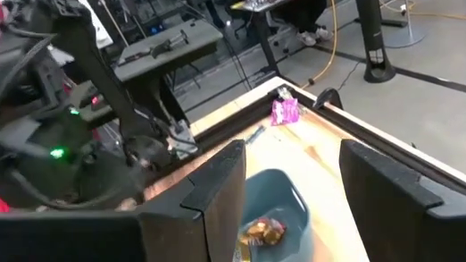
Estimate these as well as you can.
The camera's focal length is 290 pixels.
The approach-axis offset between the TCP and the orange-gold candy at (265, 231) is 0.250 m.
To aim the arm at the orange-gold candy at (265, 231), jog it 0.018 m to the left and 0.288 m down.
